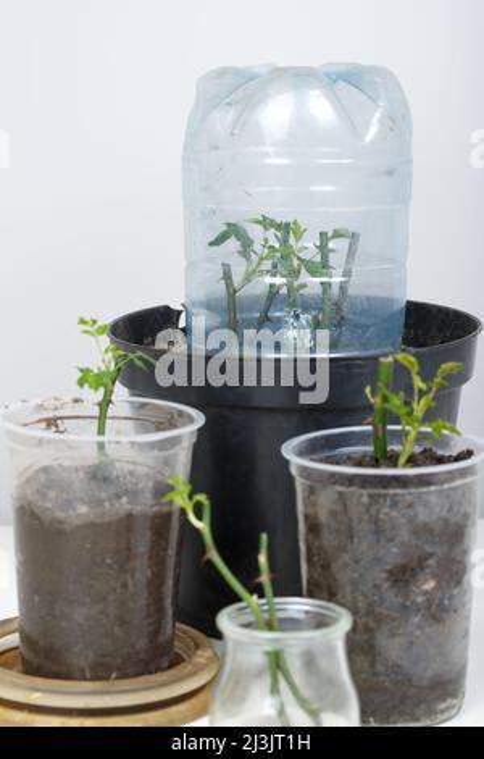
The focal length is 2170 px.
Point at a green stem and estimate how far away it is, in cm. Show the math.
Location: (275, 627)
Opposite edges: (262, 533), (317, 725)
Span in pixels = sqrt((317 - 262)**2 + (725 - 533)**2) = 200 px
Physical span ~ 8.6 cm
Depth = focal length * physical span / span in pixels = 2170 * 8.6 / 200 = 93.3 cm
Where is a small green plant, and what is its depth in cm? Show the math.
Location: (244, 595)
Opposite edges: (179, 478), (315, 724)
Span in pixels = sqrt((315 - 179)**2 + (724 - 478)**2) = 281 px
Physical span ~ 12.6 cm
Depth = focal length * physical span / span in pixels = 2170 * 12.6 / 281 = 97.3 cm
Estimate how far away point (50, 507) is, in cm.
103.3
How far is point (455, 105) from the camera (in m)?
1.361
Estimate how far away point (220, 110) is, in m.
1.220
